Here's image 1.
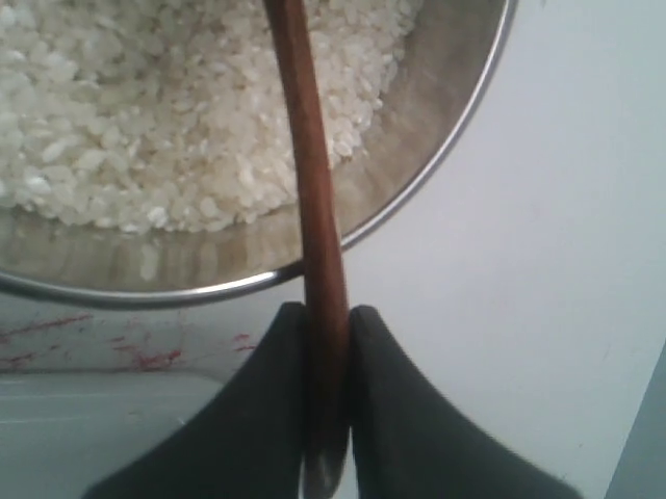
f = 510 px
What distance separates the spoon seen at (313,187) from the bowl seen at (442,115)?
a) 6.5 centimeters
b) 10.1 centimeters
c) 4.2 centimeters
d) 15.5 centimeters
c
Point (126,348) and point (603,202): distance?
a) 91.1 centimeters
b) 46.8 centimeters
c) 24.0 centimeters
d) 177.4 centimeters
c
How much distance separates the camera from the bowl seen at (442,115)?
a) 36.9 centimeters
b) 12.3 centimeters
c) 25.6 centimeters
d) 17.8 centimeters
b
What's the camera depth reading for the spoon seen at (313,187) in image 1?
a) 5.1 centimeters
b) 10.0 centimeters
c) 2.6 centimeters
b
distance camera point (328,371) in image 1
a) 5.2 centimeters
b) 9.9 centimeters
b
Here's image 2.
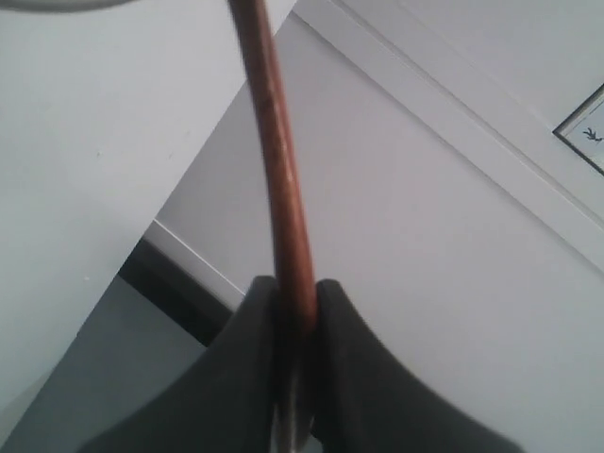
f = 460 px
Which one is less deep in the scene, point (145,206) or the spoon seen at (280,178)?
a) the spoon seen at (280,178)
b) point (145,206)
a
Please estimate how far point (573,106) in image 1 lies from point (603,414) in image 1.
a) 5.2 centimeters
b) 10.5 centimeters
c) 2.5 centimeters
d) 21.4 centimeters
d
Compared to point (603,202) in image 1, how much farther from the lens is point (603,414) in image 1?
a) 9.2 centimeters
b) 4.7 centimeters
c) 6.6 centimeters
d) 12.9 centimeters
c
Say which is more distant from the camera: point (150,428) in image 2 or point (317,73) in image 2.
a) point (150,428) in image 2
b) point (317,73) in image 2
b
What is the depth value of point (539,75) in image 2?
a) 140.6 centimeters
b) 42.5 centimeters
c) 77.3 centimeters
c
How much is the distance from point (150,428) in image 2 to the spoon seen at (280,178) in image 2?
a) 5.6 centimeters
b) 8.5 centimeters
a
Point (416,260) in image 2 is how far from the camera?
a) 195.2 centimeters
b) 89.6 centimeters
b
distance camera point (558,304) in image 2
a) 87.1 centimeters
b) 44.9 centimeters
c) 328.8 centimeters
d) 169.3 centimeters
a
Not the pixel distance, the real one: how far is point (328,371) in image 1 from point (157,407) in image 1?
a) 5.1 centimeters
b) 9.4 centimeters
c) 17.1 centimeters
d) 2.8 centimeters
b
